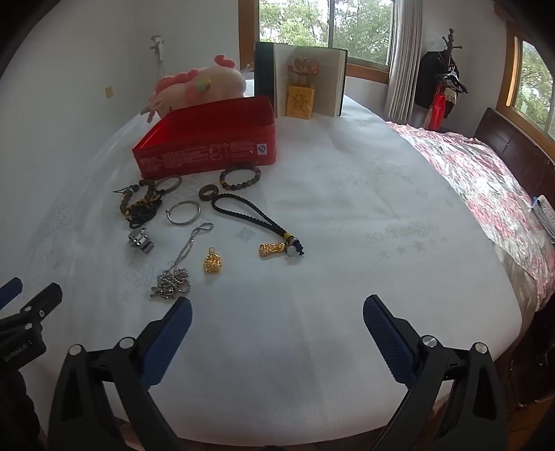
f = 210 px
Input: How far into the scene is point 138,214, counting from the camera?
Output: 25.7 cm
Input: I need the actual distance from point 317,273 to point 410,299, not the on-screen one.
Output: 10.1 cm
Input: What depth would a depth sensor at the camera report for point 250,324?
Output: 16.9 cm
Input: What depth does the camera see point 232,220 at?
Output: 25.1 cm
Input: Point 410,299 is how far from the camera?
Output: 17.6 cm
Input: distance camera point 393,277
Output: 19.3 cm
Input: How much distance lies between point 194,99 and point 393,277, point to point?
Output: 58.2 cm
